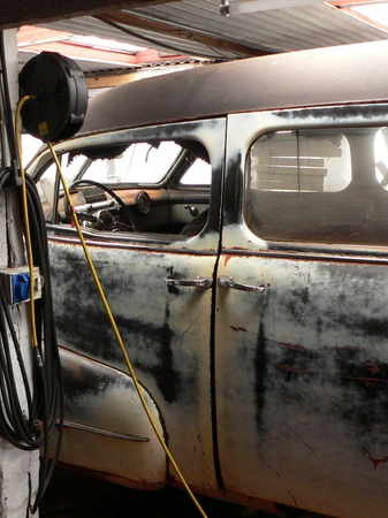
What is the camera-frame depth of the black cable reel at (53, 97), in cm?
237.7
